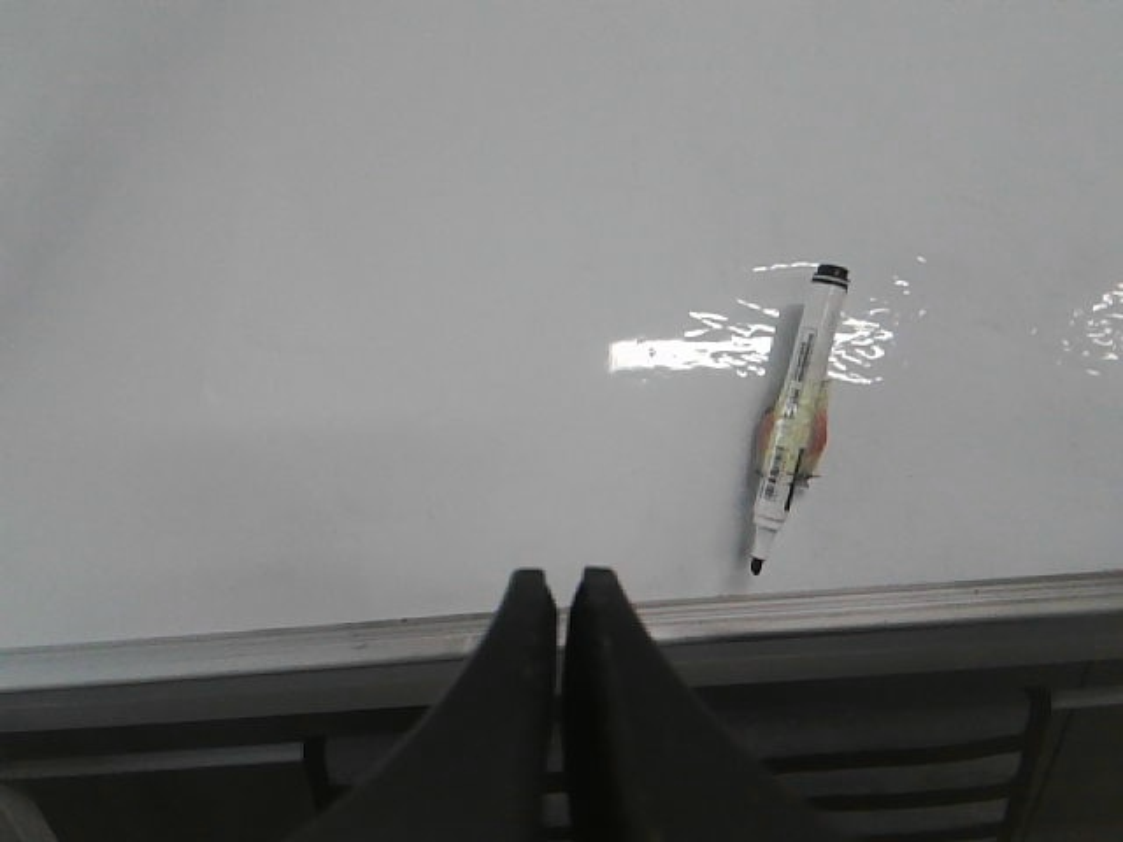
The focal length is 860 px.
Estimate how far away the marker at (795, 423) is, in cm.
36.4
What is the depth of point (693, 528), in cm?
39.0
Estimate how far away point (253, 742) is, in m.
0.461
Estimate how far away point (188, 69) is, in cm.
39.2
